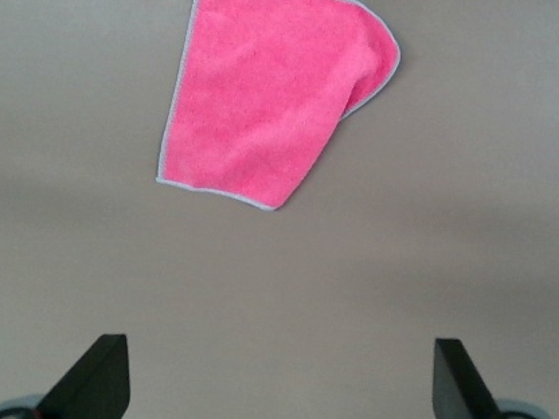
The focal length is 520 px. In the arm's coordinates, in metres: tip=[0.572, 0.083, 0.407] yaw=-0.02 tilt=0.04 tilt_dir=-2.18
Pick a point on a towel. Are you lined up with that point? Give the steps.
Towel: at (282, 57)
Where the gripper would land: (314, 161)
Error right in the image ≈ -0.032 m
Error up in the image ≈ 0.110 m
Image right, in the arm's axes = (cos(yaw), sin(yaw)) = (cos(-0.02), sin(-0.02)) = (1.000, -0.020)
Image up, in the arm's axes = (-sin(yaw), cos(yaw)) = (0.020, 1.000)
Move = error right * image right + error up * image up = -0.032 * (1.000, -0.020) + 0.110 * (0.020, 1.000) = (-0.030, 0.111) m
New position = tip + move = (0.572, 0.083) + (-0.030, 0.111) = (0.542, 0.194) m
Distance to move = sqrt((-0.030)^2 + 0.111^2) = 0.115 m
Lined up (within 0.02 m)? 0.115 >= 0.02, so no
